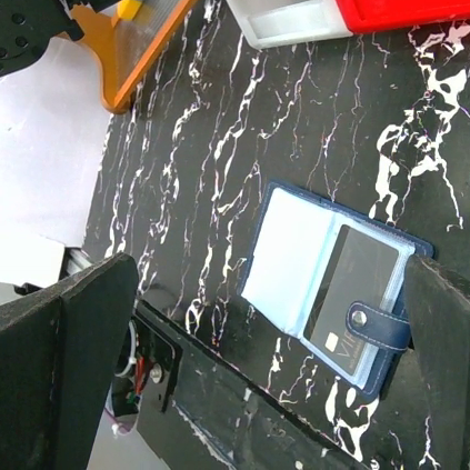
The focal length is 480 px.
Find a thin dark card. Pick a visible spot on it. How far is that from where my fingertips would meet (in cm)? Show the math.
Where the fingertips would meet: at (266, 265), depth ≈ 14.9 cm
Thin dark card: at (361, 265), depth ≈ 31.2 cm
Forward = object depth - fingertip depth = 31.2 - 14.9 = 16.3 cm
Right of the fingertips ≈ 5.3 cm
Down from the fingertips ≈ 1.9 cm
Total distance = √(forward² + right² + down²) = √(16.3² + 5.3² + 1.9²) = 17.2 cm
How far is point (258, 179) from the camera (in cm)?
43.1
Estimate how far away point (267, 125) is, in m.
0.43
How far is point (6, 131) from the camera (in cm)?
70.4
